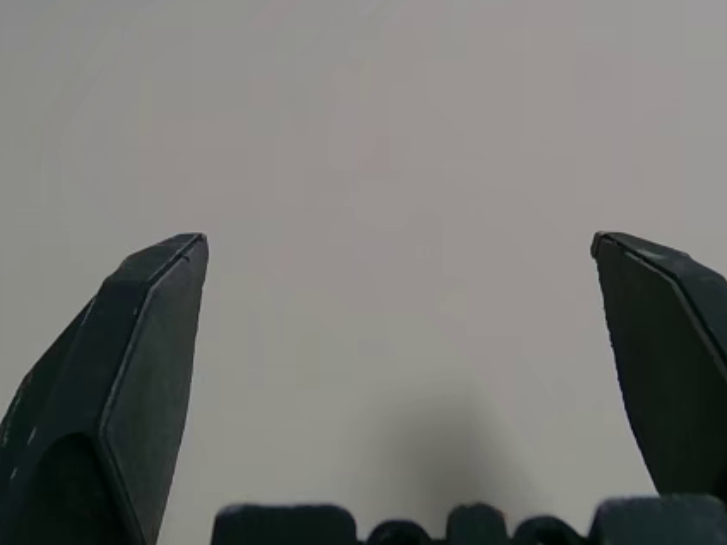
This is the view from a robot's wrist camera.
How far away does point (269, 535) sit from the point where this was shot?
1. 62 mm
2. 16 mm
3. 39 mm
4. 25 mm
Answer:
1
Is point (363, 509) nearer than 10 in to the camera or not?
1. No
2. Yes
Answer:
2
